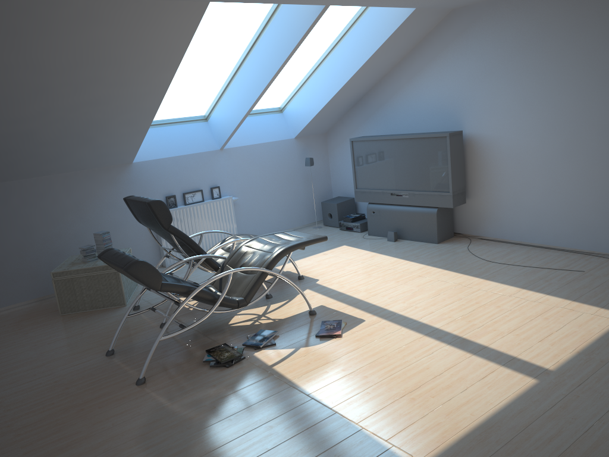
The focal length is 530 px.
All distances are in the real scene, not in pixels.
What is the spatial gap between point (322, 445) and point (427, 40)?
562 cm

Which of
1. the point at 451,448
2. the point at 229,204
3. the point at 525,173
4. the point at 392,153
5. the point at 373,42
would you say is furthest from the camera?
the point at 229,204

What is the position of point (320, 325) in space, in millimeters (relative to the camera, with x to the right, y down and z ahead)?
(147, 873, 4734)

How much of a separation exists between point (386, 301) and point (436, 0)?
3.39 m

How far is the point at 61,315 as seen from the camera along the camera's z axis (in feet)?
19.4

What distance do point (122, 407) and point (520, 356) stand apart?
9.50ft

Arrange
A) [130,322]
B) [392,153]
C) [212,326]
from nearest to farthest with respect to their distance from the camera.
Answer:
[212,326], [130,322], [392,153]

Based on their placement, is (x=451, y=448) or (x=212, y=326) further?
(x=212, y=326)

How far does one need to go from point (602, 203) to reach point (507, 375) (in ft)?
9.92

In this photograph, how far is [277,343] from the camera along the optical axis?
14.9 feet

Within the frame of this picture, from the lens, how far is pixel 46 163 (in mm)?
6164

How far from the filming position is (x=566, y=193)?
235 inches

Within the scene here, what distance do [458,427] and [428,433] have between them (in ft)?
0.61

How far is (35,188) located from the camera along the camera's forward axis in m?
6.40

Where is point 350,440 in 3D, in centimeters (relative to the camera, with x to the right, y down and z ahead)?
(27, 125, 311)

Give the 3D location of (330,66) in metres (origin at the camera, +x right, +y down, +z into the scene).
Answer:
(0.37, -2.33, 7.58)

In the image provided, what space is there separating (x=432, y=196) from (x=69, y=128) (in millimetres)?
4445

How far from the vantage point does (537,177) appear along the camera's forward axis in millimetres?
6187

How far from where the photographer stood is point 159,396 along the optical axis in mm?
3874

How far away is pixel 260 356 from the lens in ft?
14.2

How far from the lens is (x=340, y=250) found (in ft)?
23.7

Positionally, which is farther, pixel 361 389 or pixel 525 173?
pixel 525 173

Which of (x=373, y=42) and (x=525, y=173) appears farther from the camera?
(x=373, y=42)
